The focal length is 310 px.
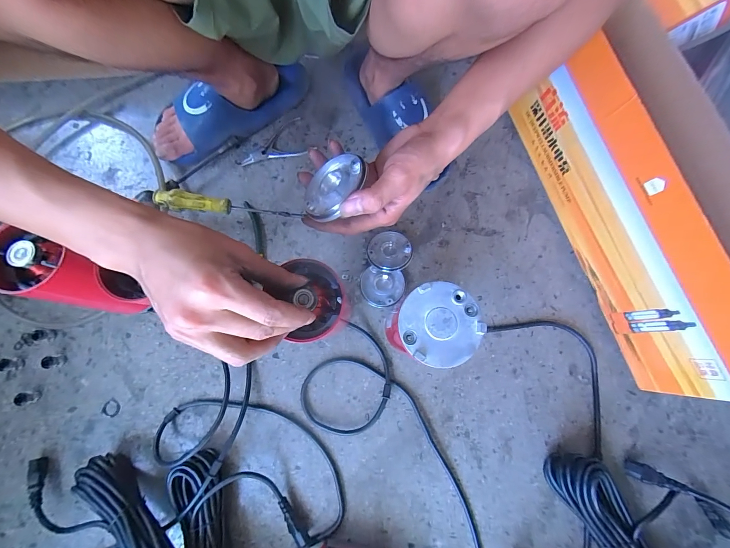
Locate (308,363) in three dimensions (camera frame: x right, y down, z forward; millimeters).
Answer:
(-90, 144, 500)

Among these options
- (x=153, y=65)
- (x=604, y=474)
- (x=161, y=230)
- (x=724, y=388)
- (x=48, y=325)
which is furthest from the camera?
(x=48, y=325)

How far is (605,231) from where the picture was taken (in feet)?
1.50

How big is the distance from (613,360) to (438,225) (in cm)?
35.7

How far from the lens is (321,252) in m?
0.54

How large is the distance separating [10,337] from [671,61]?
3.554 ft

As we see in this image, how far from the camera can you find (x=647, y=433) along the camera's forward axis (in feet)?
1.61

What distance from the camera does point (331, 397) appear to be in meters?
0.49

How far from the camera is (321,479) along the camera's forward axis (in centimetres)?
47.2

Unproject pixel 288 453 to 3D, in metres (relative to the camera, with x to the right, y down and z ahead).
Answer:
(-0.116, 0.275, 0.477)

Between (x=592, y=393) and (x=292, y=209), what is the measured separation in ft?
1.91

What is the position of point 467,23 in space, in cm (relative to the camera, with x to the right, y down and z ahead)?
(7.0, -17.2, 21.4)

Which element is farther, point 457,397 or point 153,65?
point 457,397

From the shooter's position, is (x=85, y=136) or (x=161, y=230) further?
(x=85, y=136)

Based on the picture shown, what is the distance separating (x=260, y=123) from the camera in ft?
1.90

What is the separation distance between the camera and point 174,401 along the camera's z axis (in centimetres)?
49.1

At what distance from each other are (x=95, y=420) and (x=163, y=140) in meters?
0.47

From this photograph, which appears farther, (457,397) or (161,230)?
(457,397)

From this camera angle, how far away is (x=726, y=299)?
34.9 centimetres

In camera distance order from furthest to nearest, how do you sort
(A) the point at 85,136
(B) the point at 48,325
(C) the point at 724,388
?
(A) the point at 85,136
(B) the point at 48,325
(C) the point at 724,388

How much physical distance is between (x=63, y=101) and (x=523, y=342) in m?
0.95

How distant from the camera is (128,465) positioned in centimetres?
47.2

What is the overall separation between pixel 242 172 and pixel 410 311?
44.4 cm
